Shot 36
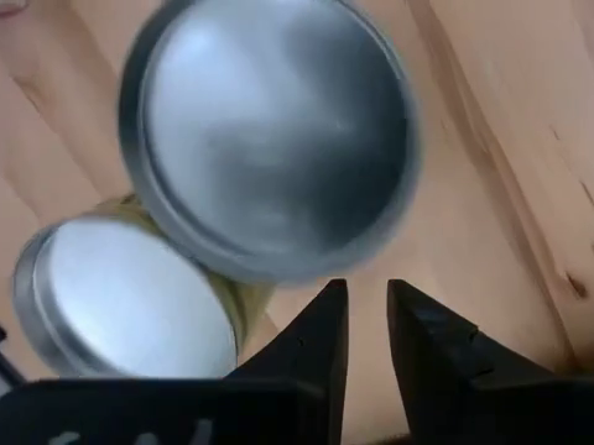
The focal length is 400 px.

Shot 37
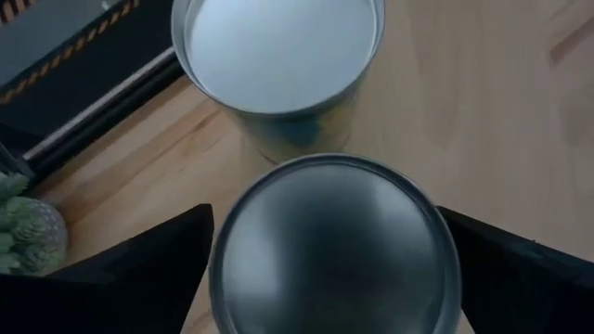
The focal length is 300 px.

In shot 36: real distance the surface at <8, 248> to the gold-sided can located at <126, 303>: 0.178 m
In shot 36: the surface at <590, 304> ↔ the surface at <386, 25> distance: 0.156 m
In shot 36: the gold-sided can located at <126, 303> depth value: 0.119 m
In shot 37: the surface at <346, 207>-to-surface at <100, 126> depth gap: 0.263 m
